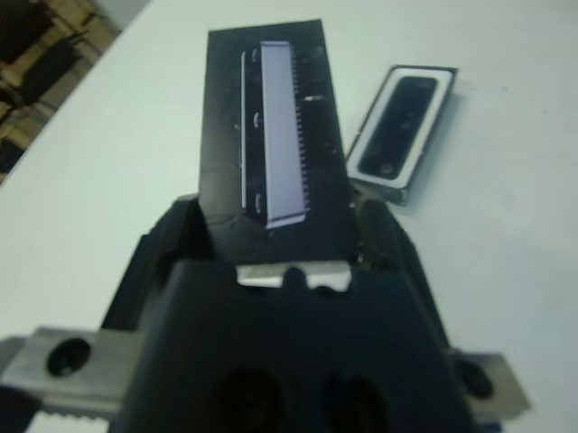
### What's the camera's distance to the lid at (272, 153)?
I'd say 0.103 m.

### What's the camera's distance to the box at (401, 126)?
I'd say 0.189 m.

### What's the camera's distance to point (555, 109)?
I'd say 0.171 m.

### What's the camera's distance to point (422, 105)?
I'd say 0.190 m.

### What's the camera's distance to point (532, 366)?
I'd say 0.128 m.

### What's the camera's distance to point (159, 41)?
I'd say 0.437 m.

